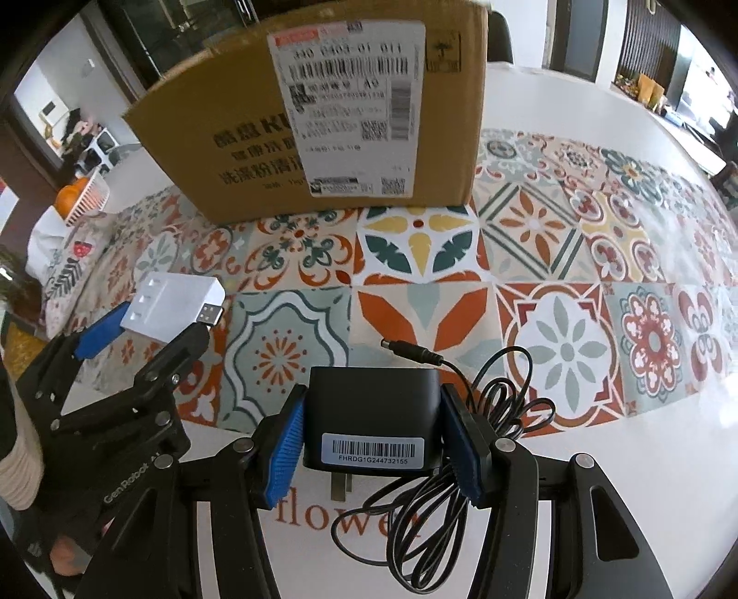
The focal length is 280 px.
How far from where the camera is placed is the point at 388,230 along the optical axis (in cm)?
20.2

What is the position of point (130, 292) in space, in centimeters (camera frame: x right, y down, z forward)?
(-27.6, -2.9, 23.5)

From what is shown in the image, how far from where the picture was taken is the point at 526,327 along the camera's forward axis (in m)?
0.159

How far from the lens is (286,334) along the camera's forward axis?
182 mm

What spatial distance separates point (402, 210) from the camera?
20.7 centimetres

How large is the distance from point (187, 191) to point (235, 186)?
0.161 ft

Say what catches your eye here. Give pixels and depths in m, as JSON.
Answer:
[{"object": "barcode label", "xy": [373, 451], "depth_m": 0.095}]

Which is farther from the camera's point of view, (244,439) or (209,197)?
(209,197)

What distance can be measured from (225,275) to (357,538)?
214mm

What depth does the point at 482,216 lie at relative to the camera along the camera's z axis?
0.639ft

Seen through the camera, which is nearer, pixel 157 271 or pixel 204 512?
pixel 204 512

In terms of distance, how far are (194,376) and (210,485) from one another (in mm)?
149

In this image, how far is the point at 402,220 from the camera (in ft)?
0.666

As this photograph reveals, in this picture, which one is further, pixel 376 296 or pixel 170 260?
pixel 170 260

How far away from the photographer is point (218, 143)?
14.4 centimetres

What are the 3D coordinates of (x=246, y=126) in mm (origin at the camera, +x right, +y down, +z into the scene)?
(-78, -118, 133)

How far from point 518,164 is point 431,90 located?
0.489ft

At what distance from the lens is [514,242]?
18.2cm
